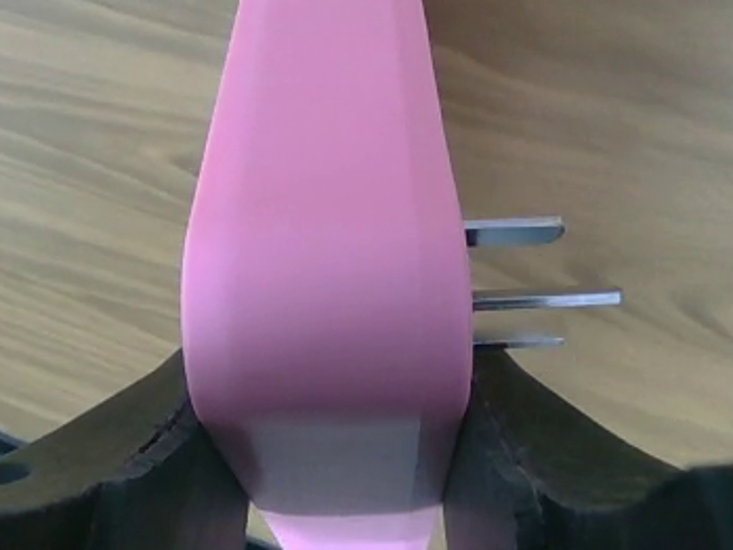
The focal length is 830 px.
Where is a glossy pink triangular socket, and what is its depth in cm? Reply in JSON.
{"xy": [324, 261], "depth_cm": 9.2}
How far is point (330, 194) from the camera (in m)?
0.10
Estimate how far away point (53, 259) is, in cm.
31.1
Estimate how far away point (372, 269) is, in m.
0.09
